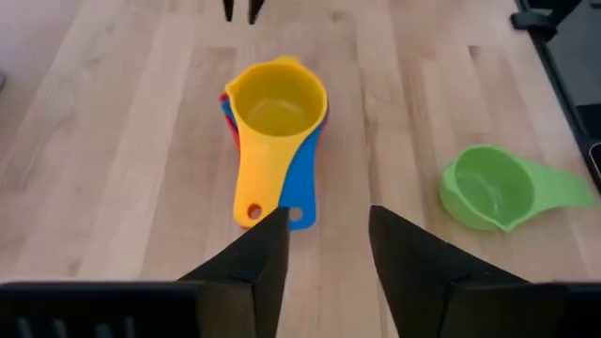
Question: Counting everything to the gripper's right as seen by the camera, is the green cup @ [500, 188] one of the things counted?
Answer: Yes

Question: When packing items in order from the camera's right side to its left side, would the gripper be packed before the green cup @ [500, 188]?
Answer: No

